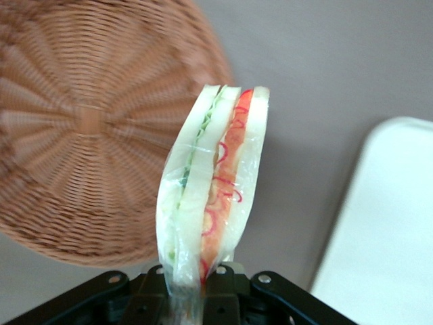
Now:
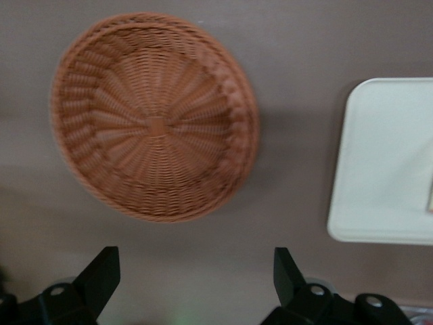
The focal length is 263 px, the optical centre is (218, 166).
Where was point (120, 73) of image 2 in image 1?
[48, 30]
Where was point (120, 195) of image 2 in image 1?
[15, 209]
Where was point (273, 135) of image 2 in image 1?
hidden
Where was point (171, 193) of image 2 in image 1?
[95, 221]
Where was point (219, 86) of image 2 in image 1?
[190, 81]
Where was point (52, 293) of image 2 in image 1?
on the gripper
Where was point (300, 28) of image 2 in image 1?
[321, 26]
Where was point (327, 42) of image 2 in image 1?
[355, 54]
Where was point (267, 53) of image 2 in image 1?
[268, 51]
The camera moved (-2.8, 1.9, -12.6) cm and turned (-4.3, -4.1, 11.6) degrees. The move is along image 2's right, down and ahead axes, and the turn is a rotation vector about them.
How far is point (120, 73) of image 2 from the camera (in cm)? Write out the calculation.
Match in image 1: (48, 30)
Lens distortion: small
Without the rotation = (48, 30) rotated by (4.3, 4.1, -11.6) degrees = (43, 47)
Parallax in x = 43 - 120 = -77 px
Pixels from centre = 43 - 218 = -175 px
Depth = (focal length · move right - pixels from centre · move ahead) / parallax = (263 · (-2.8) - (-175) · (-12.6)) / (-77) = (-736.4 - 2205) / (-77) = -2941.4 / (-77) = 38.2 cm
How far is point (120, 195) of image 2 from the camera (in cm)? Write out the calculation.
Match in image 1: (15, 209)
Lens distortion: small
Without the rotation = (15, 209) rotated by (4.3, 4.1, -11.6) degrees = (56, 223)
Parallax in x = 56 - 120 = -64 px
Pixels from centre = 56 - 218 = -162 px
Depth = (focal length · move right - pixels from centre · move ahead) / parallax = (263 · (-2.8) - (-162) · (-12.6)) / (-64) = (-736.4 - 2041.2) / (-64) = -2777.6 / (-64) = 43.4 cm
